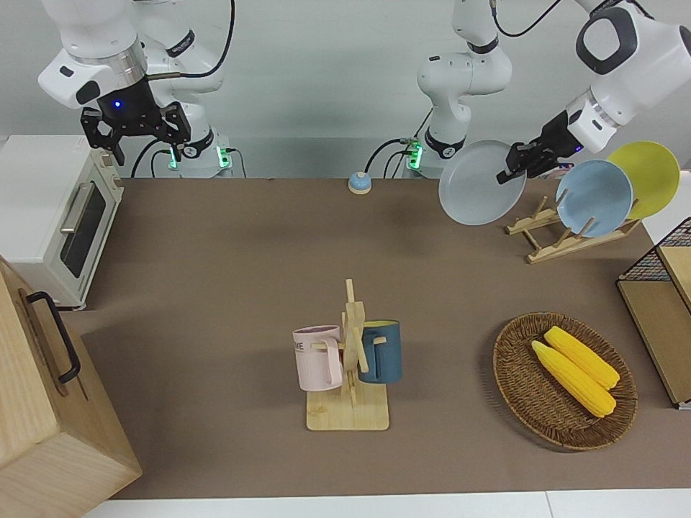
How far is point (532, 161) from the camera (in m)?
0.84
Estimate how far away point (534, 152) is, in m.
0.82
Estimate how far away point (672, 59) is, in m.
0.64
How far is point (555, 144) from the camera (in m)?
0.79
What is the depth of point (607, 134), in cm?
72.7
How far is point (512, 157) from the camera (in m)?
0.84
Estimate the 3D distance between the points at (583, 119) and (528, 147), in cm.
11.2
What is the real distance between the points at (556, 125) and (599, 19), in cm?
17.0
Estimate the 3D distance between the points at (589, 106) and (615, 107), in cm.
3.8
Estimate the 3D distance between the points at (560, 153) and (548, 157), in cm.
4.4
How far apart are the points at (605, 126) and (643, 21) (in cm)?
15.7
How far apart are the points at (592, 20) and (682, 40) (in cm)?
14.0
